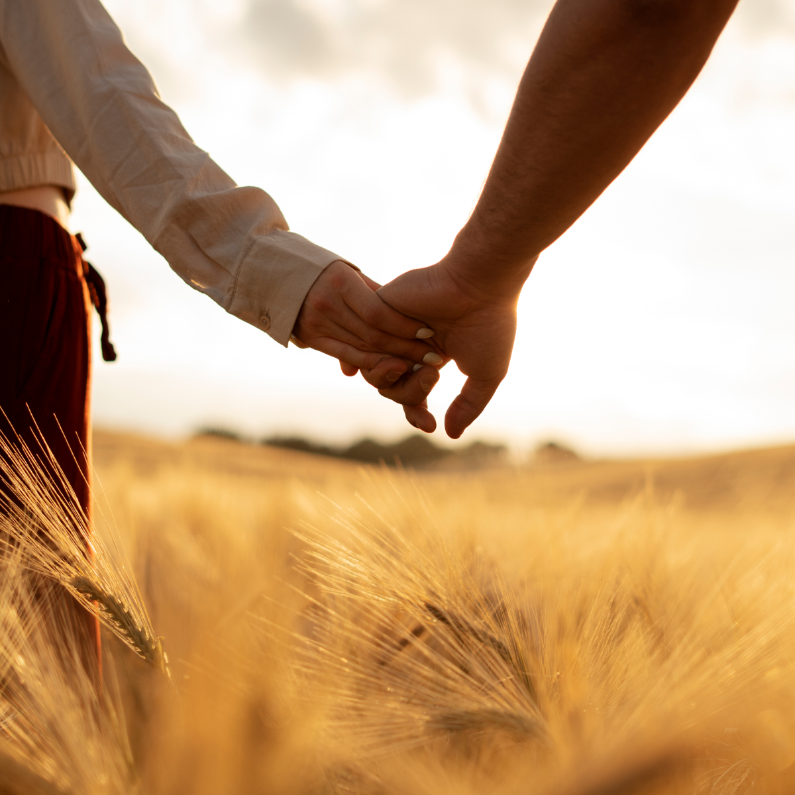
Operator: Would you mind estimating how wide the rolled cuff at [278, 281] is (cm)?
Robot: 8.9 centimetres.
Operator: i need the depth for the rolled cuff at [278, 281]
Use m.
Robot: 0.811 metres.
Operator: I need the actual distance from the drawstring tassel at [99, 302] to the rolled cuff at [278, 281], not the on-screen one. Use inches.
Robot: 7.0 inches.
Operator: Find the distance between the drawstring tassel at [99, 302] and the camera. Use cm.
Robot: 85.4 centimetres.
